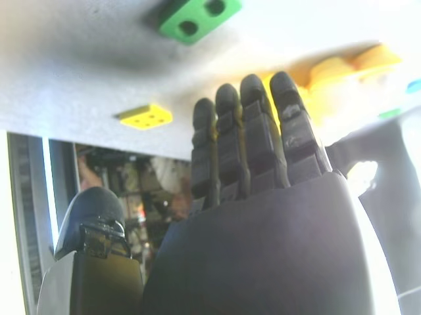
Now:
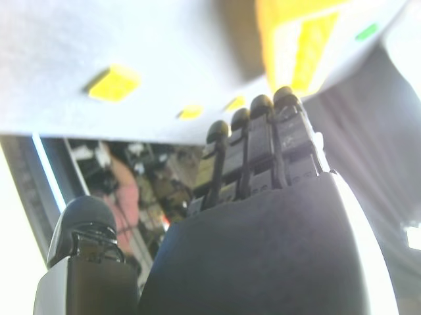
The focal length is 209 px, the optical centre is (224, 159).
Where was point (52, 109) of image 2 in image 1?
[81, 125]
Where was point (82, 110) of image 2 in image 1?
[109, 130]
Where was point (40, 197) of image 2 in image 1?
[36, 181]
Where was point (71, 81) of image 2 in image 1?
[109, 109]
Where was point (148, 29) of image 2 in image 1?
[196, 87]
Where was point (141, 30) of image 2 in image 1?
[190, 87]
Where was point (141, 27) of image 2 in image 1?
[191, 85]
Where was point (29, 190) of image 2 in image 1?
[27, 172]
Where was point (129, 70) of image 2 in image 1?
[165, 110]
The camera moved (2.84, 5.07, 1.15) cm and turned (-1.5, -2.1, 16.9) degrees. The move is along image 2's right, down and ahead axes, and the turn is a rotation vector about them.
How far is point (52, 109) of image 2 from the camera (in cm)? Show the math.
Same point in image 1: (81, 125)
Lens distortion: too large to triangulate
Estimated depth ≈ 19.2 cm
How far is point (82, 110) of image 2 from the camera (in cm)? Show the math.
Same point in image 1: (109, 130)
Lens distortion: too large to triangulate
Estimated depth ≈ 21.3 cm
